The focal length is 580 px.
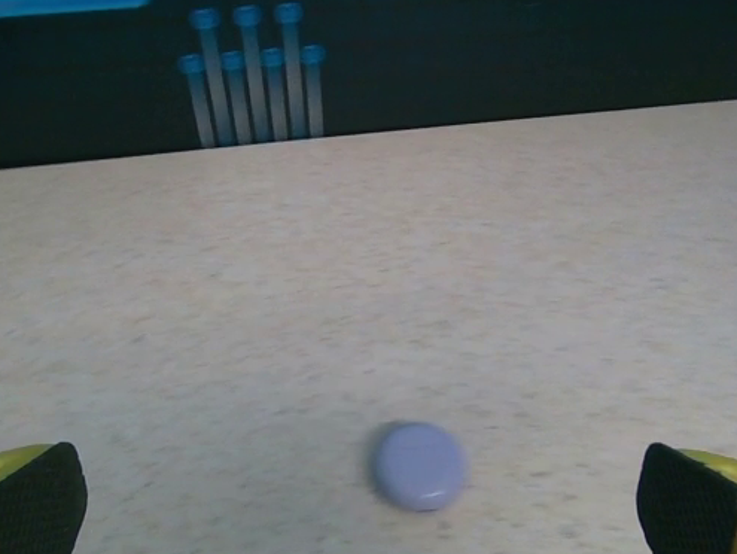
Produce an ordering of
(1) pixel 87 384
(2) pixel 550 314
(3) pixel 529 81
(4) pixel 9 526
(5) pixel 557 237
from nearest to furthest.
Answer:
1. (4) pixel 9 526
2. (1) pixel 87 384
3. (2) pixel 550 314
4. (5) pixel 557 237
5. (3) pixel 529 81

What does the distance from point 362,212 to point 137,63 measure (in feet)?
0.810

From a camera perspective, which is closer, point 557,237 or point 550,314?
point 550,314

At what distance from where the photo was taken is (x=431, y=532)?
30.3 cm

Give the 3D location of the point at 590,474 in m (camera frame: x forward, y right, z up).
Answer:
(0.326, 0.123, -0.110)

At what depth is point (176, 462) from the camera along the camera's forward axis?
33.0 centimetres

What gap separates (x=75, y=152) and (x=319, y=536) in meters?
0.451

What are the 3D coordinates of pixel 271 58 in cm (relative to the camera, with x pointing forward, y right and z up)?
(53.5, -9.1, 20.4)

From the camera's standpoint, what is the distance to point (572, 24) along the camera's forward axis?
56.5 cm

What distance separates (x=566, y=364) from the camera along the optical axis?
1.255ft

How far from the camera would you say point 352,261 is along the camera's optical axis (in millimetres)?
455

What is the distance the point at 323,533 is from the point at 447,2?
1.509 feet

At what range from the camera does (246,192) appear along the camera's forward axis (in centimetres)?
52.2

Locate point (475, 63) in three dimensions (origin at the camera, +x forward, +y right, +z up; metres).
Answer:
(0.574, 0.106, 0.213)

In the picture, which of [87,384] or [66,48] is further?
[66,48]

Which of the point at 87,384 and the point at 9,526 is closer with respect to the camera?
the point at 9,526

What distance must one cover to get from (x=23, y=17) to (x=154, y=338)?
0.309 m

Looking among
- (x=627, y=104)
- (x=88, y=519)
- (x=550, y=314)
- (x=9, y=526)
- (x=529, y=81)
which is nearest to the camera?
(x=9, y=526)

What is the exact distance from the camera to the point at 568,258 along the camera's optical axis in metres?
0.459

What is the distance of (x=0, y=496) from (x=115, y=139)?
55.0 centimetres

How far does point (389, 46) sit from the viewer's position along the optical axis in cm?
54.8

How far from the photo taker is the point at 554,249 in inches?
18.36

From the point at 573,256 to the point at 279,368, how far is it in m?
0.247
